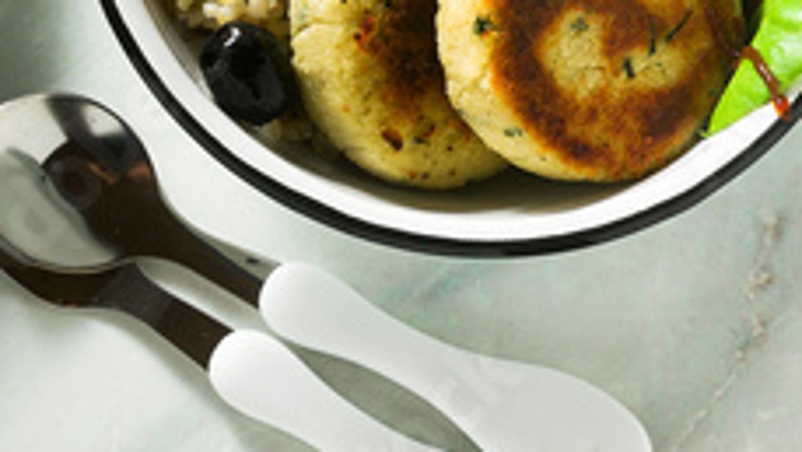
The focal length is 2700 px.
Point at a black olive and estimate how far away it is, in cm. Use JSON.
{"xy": [246, 75], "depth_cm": 50.6}
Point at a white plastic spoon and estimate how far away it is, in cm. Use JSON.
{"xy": [124, 215], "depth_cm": 55.5}
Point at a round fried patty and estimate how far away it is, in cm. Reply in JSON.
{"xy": [586, 22], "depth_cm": 51.6}
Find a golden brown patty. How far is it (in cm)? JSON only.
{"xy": [386, 26], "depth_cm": 51.6}
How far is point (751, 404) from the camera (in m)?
0.589
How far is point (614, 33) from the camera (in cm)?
51.7
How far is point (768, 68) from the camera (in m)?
0.514
